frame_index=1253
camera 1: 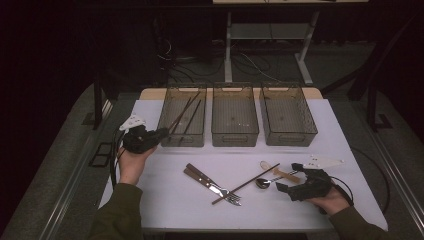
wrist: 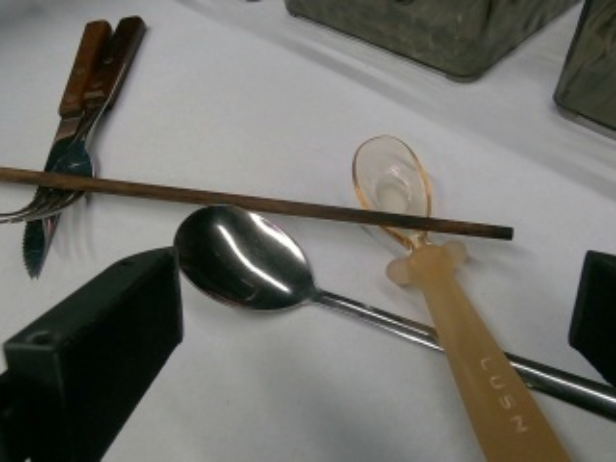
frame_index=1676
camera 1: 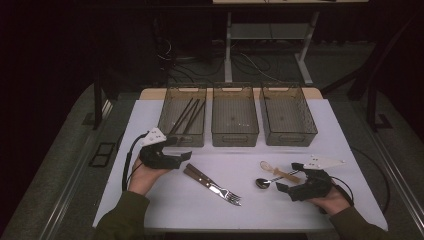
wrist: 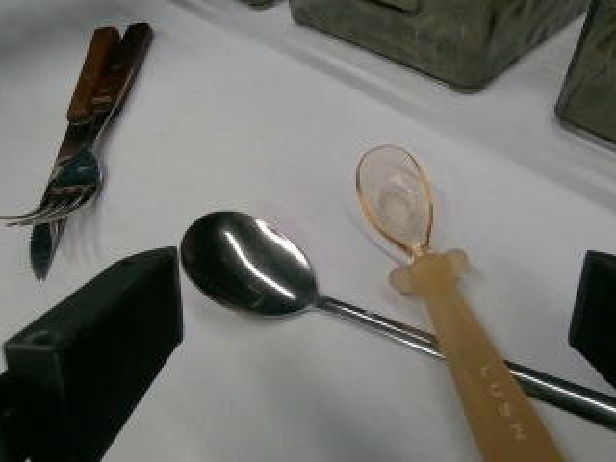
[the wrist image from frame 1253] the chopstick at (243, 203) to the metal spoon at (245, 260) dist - 2.9 centimetres
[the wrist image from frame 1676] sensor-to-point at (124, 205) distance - 19.8 centimetres
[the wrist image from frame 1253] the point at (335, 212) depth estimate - 15.1 centimetres
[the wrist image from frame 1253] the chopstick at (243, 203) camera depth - 16.3 centimetres
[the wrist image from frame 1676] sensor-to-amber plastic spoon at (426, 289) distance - 13.1 centimetres
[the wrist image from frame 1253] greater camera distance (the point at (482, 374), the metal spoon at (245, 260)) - the metal spoon at (245, 260)
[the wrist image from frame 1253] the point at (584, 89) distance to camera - 16.2 centimetres
